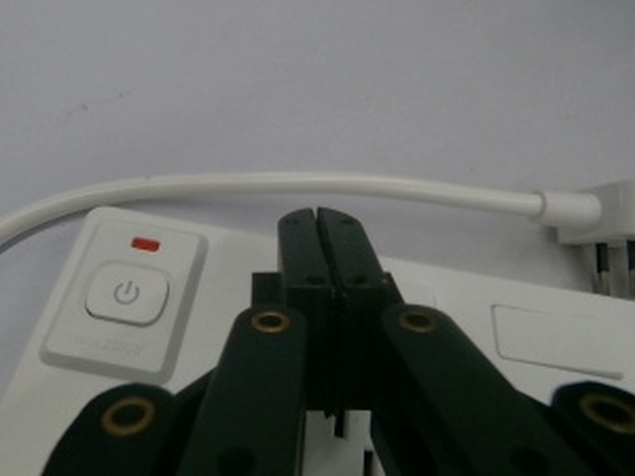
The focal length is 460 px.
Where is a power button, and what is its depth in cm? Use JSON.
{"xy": [128, 288], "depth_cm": 10.7}
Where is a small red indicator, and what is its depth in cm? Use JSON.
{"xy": [142, 244], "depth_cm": 11.4}
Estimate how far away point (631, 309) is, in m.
0.118
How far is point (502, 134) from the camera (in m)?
0.185
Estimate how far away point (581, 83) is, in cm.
20.8
